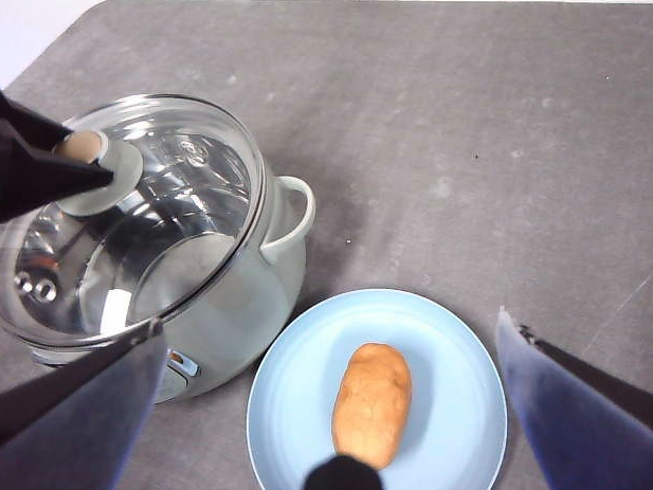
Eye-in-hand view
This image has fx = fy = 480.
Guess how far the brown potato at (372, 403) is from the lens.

About 33.6 cm.

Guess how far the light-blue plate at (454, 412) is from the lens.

About 37.2 cm.

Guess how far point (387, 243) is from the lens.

About 47.8 cm.

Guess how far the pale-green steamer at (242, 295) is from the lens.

About 36.1 cm.

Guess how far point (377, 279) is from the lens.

About 45.9 cm.

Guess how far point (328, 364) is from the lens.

About 41.4 cm.

